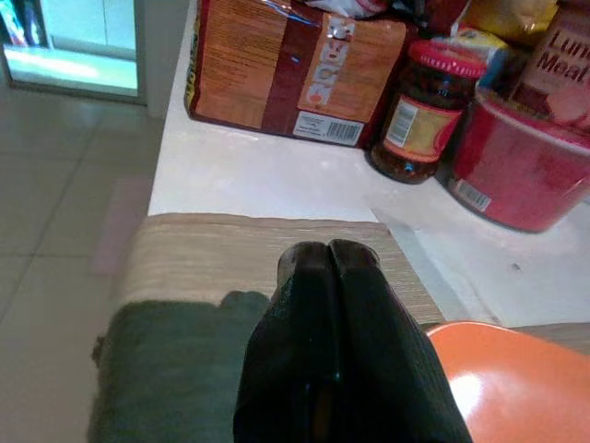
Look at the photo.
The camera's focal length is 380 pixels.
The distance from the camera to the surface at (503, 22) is 33.4 centimeters.
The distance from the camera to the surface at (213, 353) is 16.7 centimeters.
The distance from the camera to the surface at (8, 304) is 90.4 centimeters.
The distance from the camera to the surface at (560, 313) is 25.0 centimeters.
